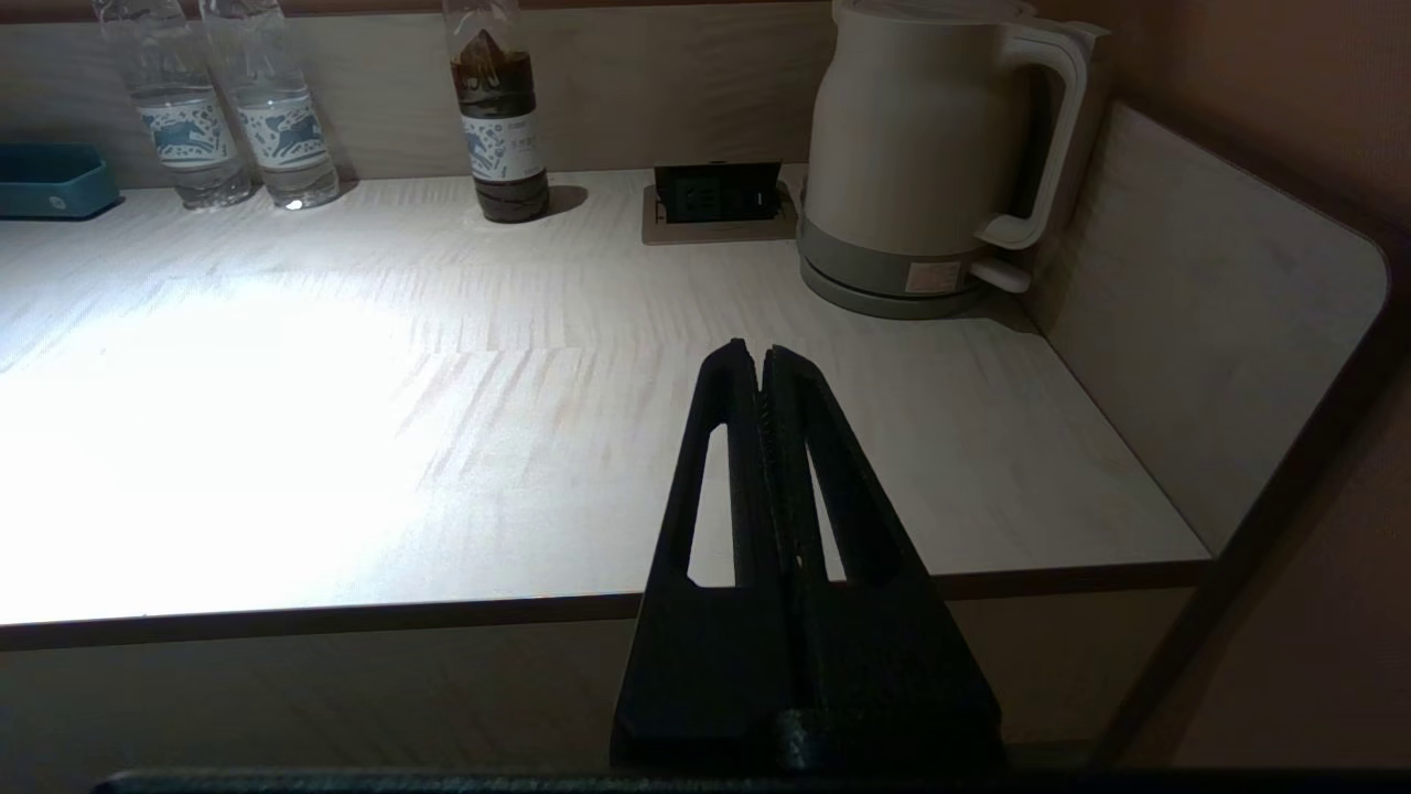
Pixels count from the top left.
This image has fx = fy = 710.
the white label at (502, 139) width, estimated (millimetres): 57
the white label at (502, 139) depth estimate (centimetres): 59.0
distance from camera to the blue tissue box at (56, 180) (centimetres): 66.2
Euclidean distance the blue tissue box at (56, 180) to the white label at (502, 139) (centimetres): 45.0
